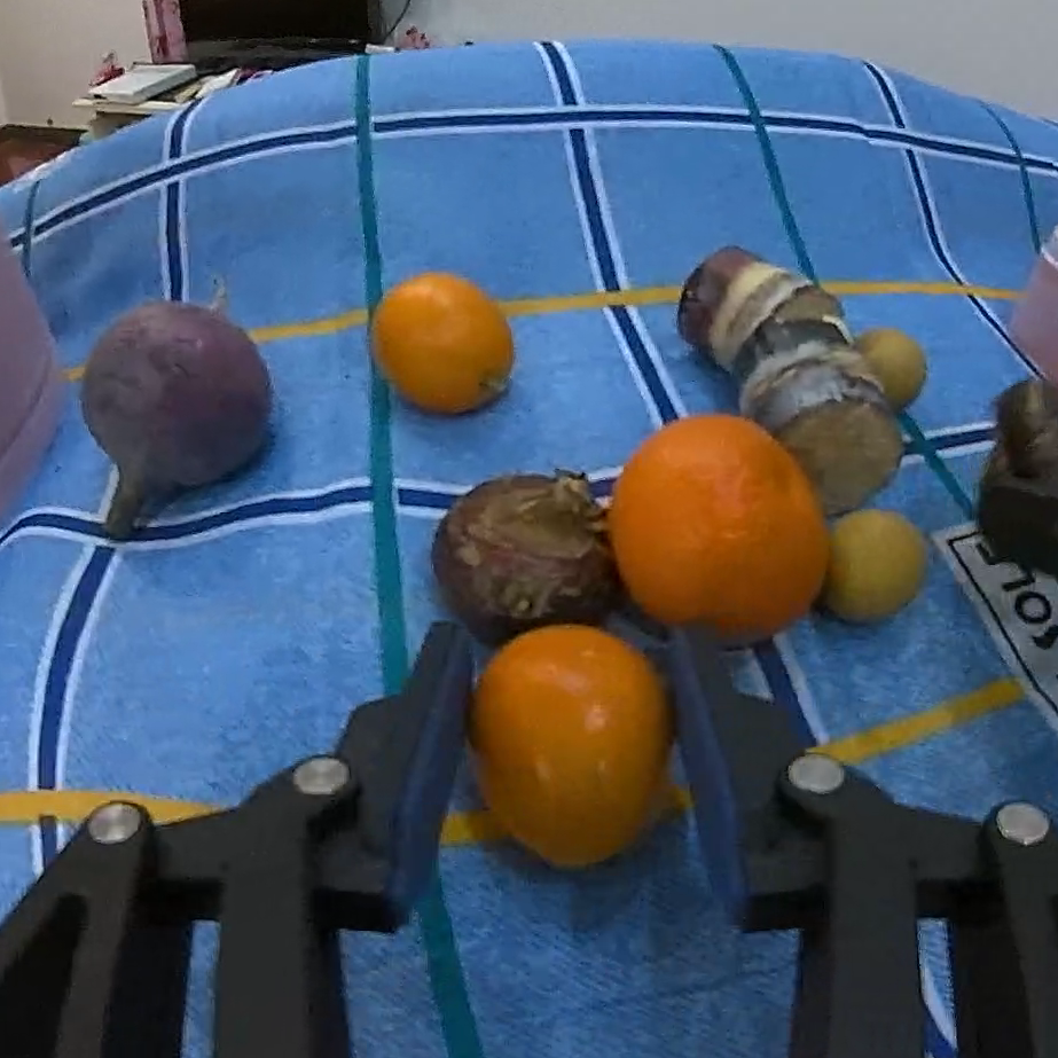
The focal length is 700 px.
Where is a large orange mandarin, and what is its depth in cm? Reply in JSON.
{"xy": [716, 530], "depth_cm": 12.5}
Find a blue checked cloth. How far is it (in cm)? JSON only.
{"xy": [545, 1020], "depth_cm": 9.1}
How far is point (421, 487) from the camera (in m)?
0.17
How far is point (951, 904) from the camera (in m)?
0.06
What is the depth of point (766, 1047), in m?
0.09
